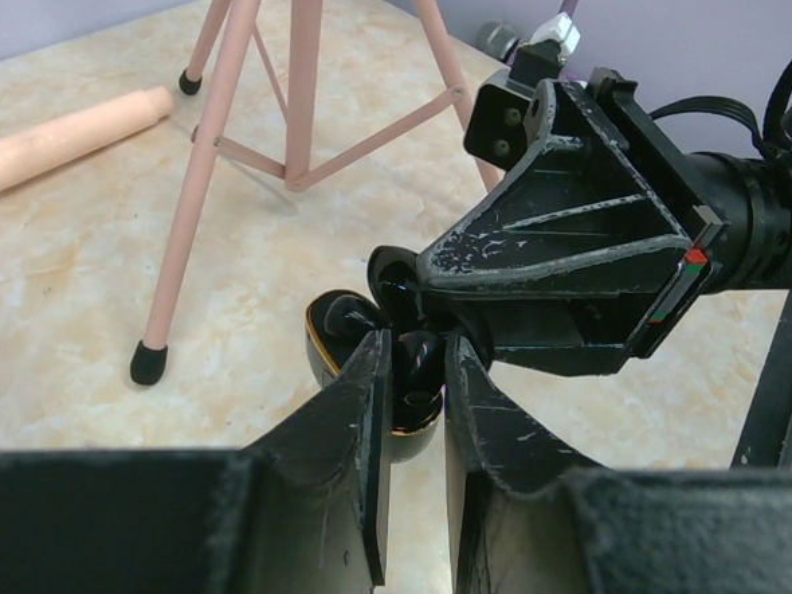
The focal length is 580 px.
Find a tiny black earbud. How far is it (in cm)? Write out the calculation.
Pixel: (353, 317)
Edge pixels: (326, 332), (373, 304)
Apparent size = sqrt((373 - 326)**2 + (332 - 304)**2) = 55 px
True size ~ 1.7 cm
Depth = focal length * true size / apparent size = 580 * 1.7 / 55 = 17.9 cm
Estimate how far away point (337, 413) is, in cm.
9.4
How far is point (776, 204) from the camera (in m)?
0.222
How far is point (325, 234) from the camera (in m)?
0.475
